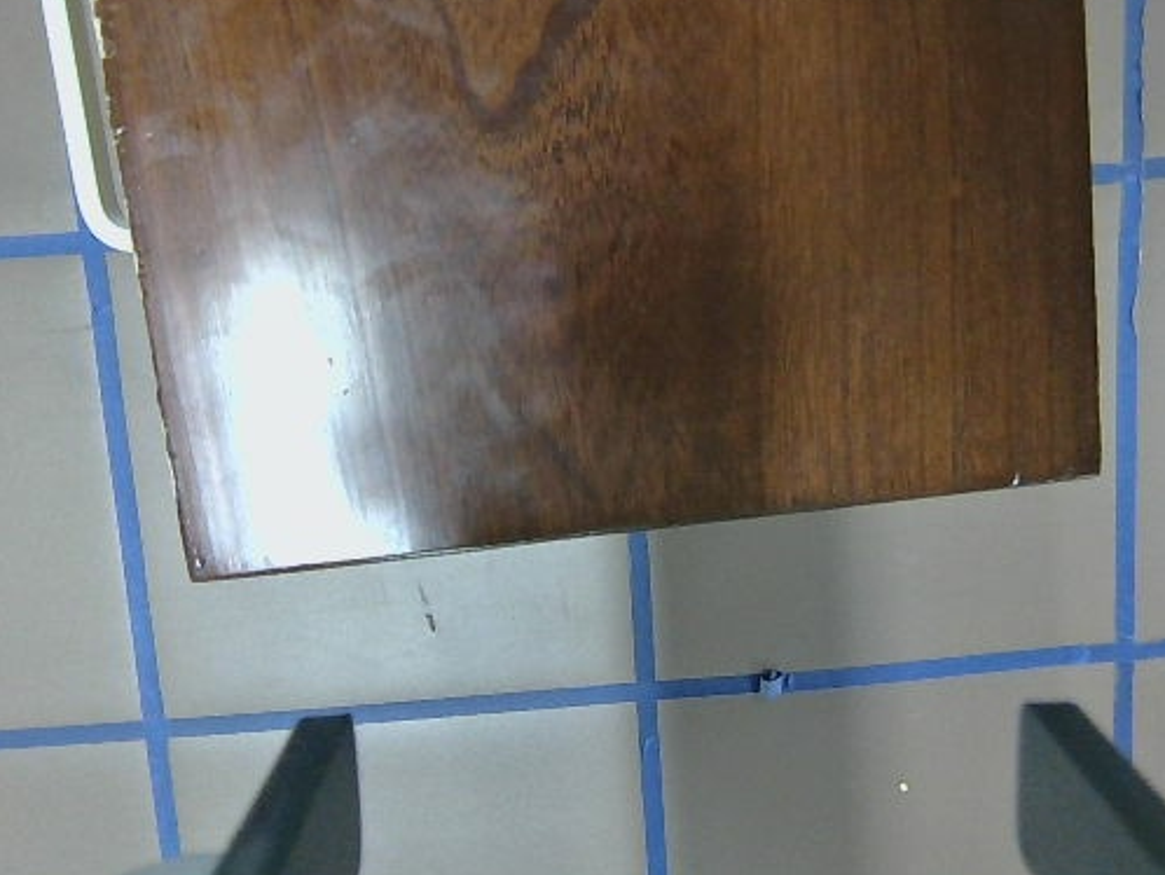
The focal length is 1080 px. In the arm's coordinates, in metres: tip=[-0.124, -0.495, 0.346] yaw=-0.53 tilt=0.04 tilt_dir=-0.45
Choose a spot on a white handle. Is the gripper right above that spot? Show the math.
White handle: at (78, 80)
Spot straight below the gripper: (625, 496)
Error right in the image ~ -0.163 m
Error up in the image ~ 0.121 m
Image right, in the arm's axes = (cos(yaw), sin(yaw)) = (cos(-0.53), sin(-0.53)) = (0.863, -0.506)
Image up, in the arm's axes = (-sin(yaw), cos(yaw)) = (0.506, 0.863)
Move = error right * image right + error up * image up = -0.163 * (0.863, -0.506) + 0.121 * (0.506, 0.863) = (-0.079, 0.187) m
Goal = tip + move = (-0.124, -0.495) + (-0.079, 0.187) = (-0.203, -0.308) m
Length of the move = sqrt((-0.079)**2 + 0.187**2) = 0.203 m
Lined up (within 0.02 m)? 0.203 >= 0.02, so no
